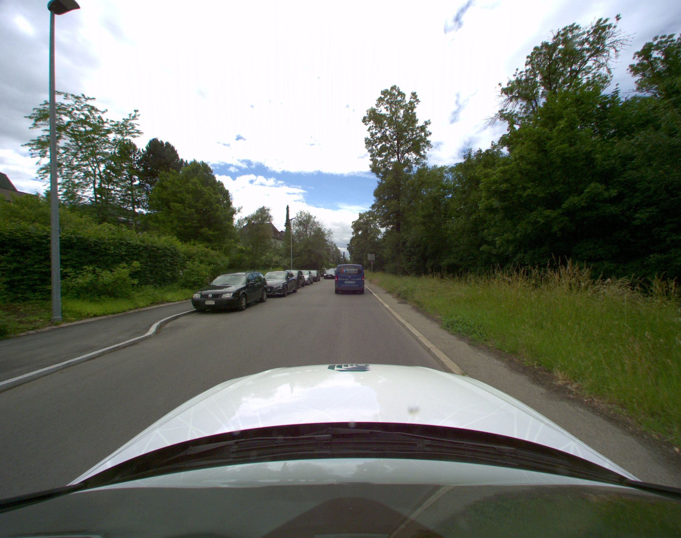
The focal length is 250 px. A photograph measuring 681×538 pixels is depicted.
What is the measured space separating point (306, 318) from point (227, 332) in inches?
91.3

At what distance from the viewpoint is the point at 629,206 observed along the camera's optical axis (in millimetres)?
8913

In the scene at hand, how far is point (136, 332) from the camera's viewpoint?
5.98 meters

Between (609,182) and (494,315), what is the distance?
8.05 m

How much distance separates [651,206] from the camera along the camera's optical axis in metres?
8.67

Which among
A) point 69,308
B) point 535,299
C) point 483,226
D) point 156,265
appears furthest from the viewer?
point 483,226

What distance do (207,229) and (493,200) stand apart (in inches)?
852

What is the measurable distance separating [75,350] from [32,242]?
516cm

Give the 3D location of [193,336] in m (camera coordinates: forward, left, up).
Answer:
(5.91, 3.52, -1.58)

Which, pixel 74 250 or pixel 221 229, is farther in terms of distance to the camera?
pixel 221 229

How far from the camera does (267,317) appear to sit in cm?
809

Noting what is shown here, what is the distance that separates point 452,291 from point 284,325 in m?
5.27

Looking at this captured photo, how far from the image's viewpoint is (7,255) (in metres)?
6.38

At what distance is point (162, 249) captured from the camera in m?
11.1

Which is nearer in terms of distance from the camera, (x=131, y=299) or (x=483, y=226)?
(x=131, y=299)

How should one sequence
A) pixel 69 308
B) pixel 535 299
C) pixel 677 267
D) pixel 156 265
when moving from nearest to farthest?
pixel 535 299 → pixel 69 308 → pixel 677 267 → pixel 156 265

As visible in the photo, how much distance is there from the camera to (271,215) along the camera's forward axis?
33.6m

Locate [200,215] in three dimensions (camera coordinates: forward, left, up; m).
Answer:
(24.32, 13.84, 4.89)

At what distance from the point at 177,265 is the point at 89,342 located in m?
8.45

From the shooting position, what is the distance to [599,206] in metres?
9.21

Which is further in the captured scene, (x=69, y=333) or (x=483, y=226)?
(x=483, y=226)

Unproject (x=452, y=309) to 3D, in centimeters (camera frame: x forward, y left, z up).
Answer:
(703, -296, -115)

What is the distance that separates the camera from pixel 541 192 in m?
10.0
